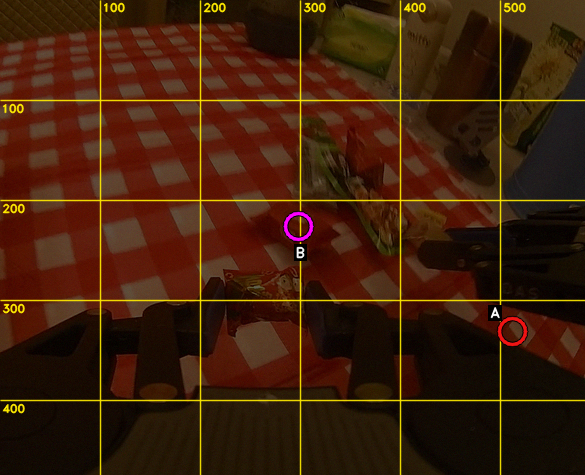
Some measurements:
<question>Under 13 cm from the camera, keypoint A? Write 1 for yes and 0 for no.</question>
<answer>0</answer>
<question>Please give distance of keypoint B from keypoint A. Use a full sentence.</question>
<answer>Keypoint B and keypoint A are 22.4 cm apart.</answer>
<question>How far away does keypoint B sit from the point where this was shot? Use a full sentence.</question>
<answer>In this image, the depth of keypoint B is roughly 27.2 cm.</answer>
